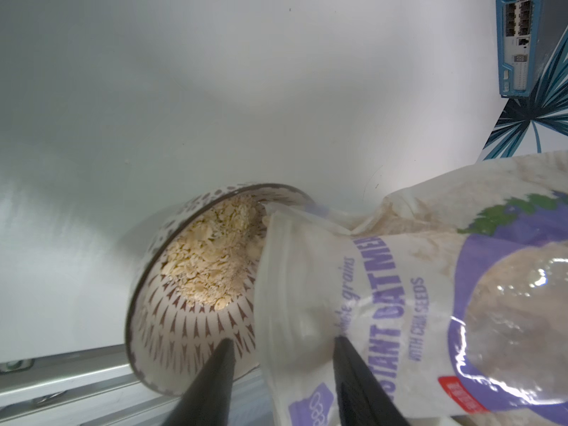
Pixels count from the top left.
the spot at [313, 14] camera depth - 14.8 cm
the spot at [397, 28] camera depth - 20.4 cm
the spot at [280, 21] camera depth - 13.6 cm
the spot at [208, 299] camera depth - 15.8 cm
